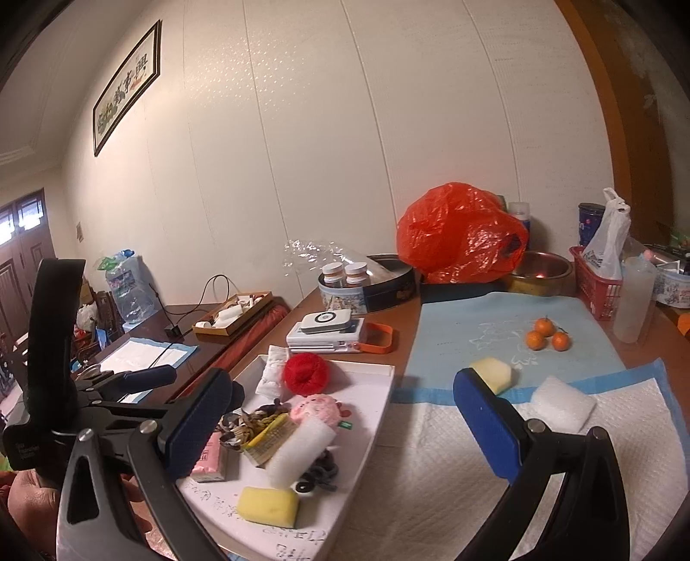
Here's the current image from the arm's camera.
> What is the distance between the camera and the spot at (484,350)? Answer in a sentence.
Along the camera's viewing axis, the spot at (484,350) is 399 mm out.
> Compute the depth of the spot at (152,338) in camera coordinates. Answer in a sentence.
The spot at (152,338) lies at roughly 926 mm from the camera.
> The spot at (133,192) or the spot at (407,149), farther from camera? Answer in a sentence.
Between the spot at (133,192) and the spot at (407,149), the more distant from the lens is the spot at (133,192).
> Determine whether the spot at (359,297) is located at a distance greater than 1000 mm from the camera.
no
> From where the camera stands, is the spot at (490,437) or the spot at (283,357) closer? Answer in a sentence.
In this photo, of the spot at (490,437) and the spot at (283,357), the one closer to the camera is the spot at (490,437).
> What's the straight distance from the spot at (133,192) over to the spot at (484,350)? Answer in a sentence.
The estimated distance from the spot at (484,350) to the spot at (133,192) is 1832 mm.
